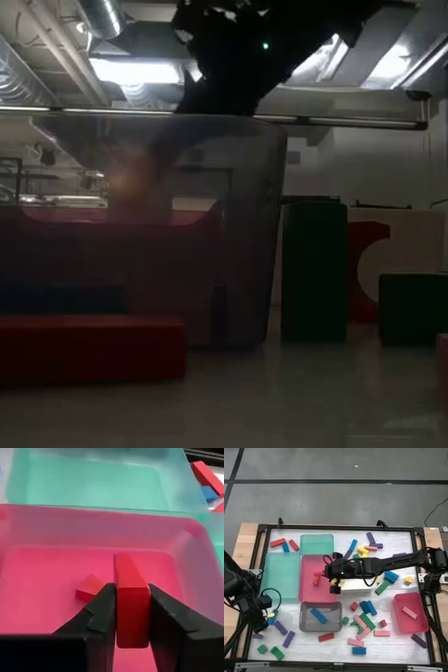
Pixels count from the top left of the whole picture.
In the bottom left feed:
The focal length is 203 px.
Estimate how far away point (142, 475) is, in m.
0.383
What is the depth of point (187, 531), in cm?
26.7
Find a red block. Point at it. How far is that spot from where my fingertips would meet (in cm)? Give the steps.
Where the fingertips would meet: pixel (127, 594), depth ≈ 10.9 cm
Red block: pixel (132, 611), depth ≈ 8.6 cm
Forward = object depth - fingertip depth = 8.6 - 10.9 = -2.3 cm
Right of the fingertips ≈ 0.0 cm
Down from the fingertips ≈ 0.3 cm
Total distance = √(forward² + right² + down²) = √((-2.3)² + 0.0² + 0.3²) = 2.3 cm
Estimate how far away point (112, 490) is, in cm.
35.0
